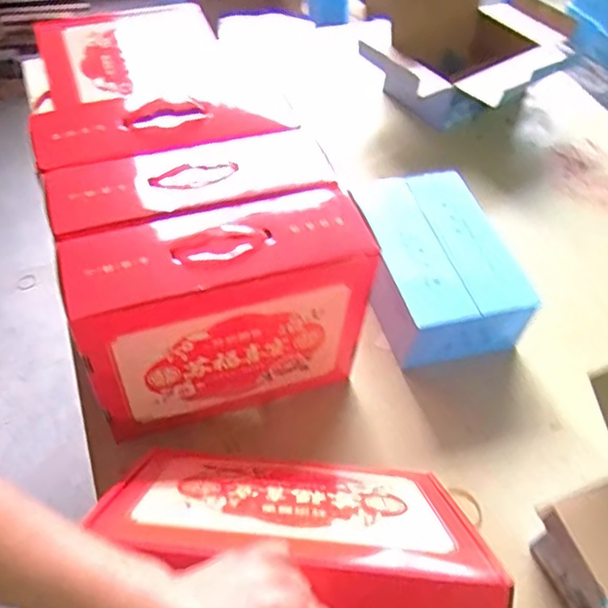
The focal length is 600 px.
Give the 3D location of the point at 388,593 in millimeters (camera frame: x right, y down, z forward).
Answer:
(64, 219, 459)

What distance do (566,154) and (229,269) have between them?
3.135 ft

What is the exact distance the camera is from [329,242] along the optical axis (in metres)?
0.673

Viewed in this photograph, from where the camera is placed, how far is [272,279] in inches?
25.86

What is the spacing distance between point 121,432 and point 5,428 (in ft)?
3.262

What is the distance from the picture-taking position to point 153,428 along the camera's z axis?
2.666 feet

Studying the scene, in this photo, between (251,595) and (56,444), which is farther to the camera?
(56,444)

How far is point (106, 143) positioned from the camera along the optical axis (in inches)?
29.56

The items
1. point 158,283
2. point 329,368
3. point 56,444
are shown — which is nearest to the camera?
point 158,283

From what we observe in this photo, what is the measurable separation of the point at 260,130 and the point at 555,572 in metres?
0.658

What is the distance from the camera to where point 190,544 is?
46.3 cm

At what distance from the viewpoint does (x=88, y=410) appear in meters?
0.748

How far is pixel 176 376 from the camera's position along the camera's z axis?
716 mm

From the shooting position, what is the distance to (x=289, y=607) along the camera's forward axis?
39.0 cm

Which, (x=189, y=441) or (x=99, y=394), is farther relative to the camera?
(x=189, y=441)

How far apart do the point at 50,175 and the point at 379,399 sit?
0.530m

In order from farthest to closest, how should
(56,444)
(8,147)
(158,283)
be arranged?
(8,147) → (56,444) → (158,283)

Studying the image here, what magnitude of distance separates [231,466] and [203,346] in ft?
0.452

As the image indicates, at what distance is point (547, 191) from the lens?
1.197 meters

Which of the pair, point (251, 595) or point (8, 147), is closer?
point (251, 595)

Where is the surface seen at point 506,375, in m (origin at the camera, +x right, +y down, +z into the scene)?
(0.305, 0.107, 0.910)

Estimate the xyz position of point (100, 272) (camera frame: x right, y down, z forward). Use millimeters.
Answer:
(-209, -33, 621)

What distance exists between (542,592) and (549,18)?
1.255 meters
